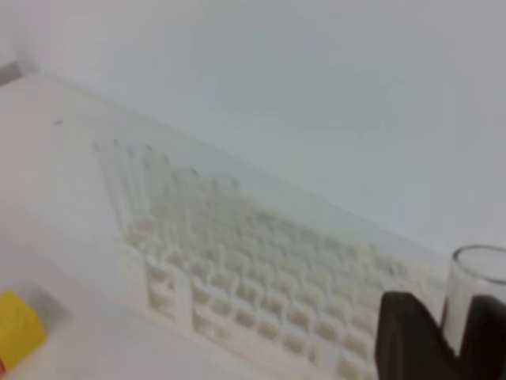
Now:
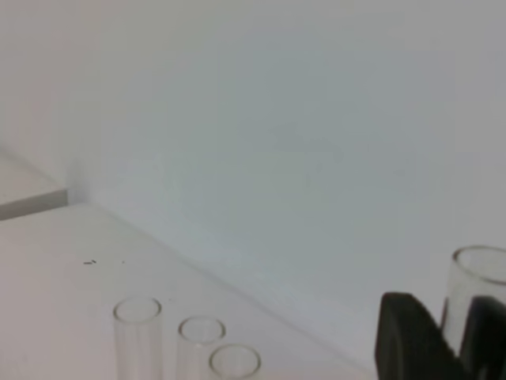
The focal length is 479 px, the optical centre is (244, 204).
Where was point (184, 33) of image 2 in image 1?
out of view
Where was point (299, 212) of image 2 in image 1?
[212, 69]
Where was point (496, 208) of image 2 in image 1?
[330, 57]
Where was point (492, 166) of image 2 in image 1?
[325, 28]
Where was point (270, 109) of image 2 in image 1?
out of view
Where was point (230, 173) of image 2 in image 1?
[157, 41]
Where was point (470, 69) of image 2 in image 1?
out of view
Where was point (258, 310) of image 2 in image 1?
[195, 143]
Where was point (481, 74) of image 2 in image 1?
out of view
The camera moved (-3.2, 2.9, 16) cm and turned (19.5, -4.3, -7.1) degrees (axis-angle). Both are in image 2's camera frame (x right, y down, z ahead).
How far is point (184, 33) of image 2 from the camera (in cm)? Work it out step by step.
Match in image 1: out of view, so can't triangulate
Depth by eye: about 43.8 cm
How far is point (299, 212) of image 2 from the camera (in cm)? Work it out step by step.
Match in image 1: (212, 69)
Lens distortion: small
Corrected for the turn = (212, 69) rotated by (-19.5, 4.3, 7.1) degrees = (255, 235)
Shift in x = 255 - 299 = -44 px
Pixels from centre = 255 - 244 = 11 px
Depth = (focal length * move right - pixels from centre * move ahead) / shift = (479 * (-3.2) - 11 * 16) / (-44) = (-1532.8 - 176) / (-44) = -1708.8 / (-44) = 38.8 cm
